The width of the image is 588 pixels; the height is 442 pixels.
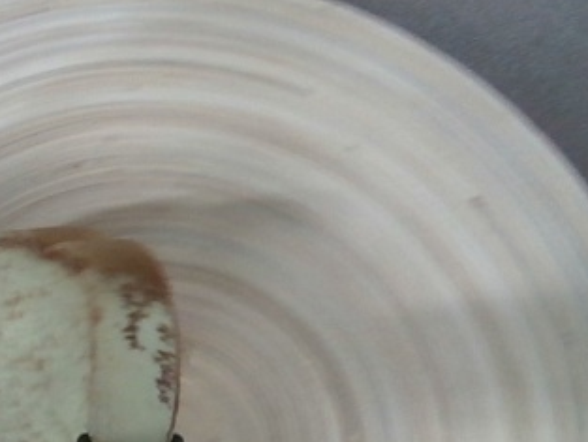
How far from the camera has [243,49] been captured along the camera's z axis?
8.07 inches

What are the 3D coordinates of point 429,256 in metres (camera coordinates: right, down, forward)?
(0.039, 0.010, 0.224)

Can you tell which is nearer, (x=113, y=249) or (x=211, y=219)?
(x=113, y=249)

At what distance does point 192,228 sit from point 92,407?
0.273 ft

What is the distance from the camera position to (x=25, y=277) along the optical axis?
0.174m

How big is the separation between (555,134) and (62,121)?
154mm

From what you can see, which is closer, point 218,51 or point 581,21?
point 218,51

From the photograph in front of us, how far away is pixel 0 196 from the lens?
0.212m

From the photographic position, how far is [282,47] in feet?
0.673

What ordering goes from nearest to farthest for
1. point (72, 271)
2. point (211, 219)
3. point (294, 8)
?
point (72, 271) → point (294, 8) → point (211, 219)

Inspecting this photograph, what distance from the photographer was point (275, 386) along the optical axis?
0.237 meters

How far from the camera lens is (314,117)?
21.3 centimetres

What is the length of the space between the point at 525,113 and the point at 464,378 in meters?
0.086

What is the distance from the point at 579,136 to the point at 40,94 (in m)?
0.168

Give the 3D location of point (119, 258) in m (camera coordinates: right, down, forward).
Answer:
(-0.041, 0.009, 0.166)

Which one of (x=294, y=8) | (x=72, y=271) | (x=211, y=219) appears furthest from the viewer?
(x=211, y=219)

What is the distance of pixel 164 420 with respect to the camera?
5.82 inches

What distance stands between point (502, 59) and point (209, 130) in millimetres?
97

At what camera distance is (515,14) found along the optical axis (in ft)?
0.783

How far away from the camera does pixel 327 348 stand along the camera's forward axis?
235 mm

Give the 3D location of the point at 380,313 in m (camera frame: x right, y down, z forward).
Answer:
(0.026, 0.028, 0.231)

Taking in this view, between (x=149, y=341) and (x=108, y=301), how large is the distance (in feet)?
0.044

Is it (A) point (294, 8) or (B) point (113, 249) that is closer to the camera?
(B) point (113, 249)
